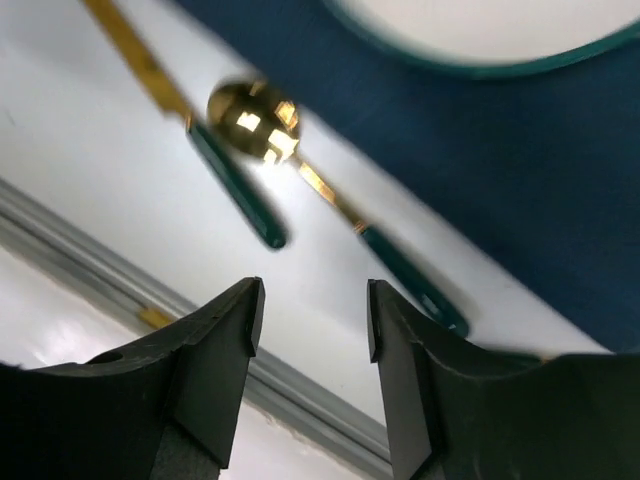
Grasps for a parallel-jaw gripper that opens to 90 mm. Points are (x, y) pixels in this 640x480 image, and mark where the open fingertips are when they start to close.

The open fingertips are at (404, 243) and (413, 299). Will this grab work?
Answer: No

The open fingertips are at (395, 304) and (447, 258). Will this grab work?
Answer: Yes

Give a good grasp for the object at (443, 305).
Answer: [[389, 292], [436, 257]]

